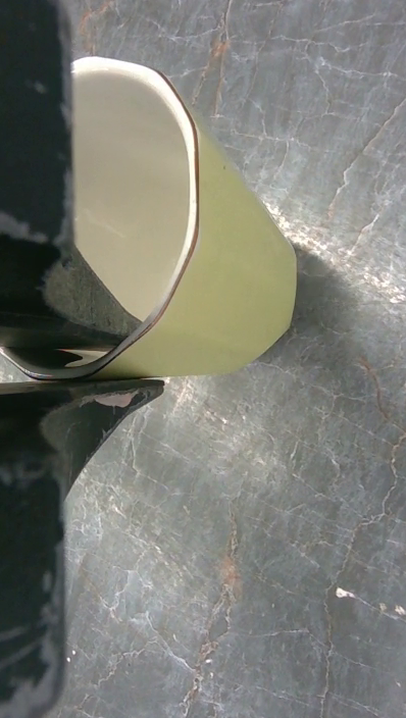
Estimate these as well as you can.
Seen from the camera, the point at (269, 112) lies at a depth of 21.7 cm.
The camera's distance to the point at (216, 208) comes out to 10.3 cm.
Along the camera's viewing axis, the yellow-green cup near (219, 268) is 11.0 cm out.
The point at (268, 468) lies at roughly 21.3 cm from the camera.
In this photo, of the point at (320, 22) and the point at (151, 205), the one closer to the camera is the point at (151, 205).
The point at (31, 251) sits 3.9 cm from the camera.
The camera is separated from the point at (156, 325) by 10.1 cm.
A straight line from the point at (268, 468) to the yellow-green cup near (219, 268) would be 13.2 cm long.
